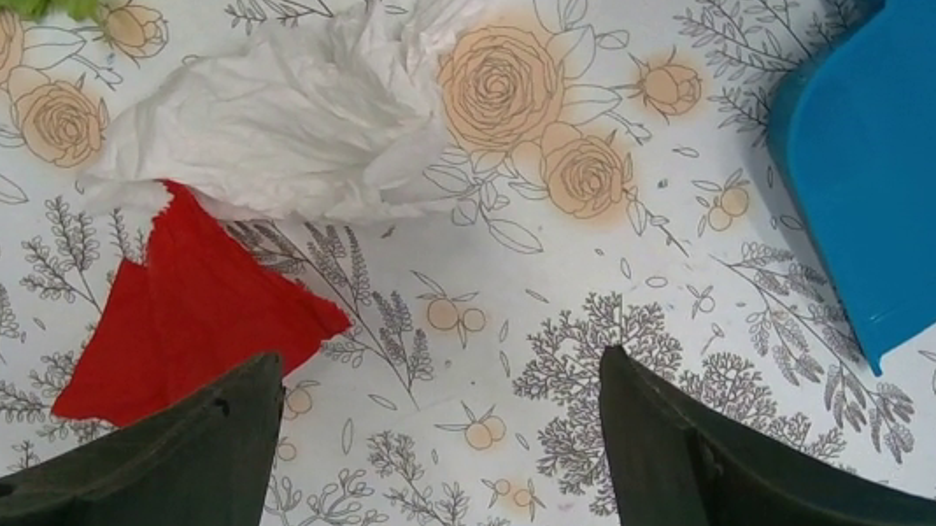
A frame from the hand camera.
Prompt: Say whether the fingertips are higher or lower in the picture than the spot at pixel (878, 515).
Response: higher

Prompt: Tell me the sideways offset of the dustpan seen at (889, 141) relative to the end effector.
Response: 14.8 cm to the right

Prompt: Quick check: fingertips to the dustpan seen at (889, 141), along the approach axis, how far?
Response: 10.1 cm

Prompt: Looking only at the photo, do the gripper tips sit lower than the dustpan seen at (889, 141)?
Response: yes

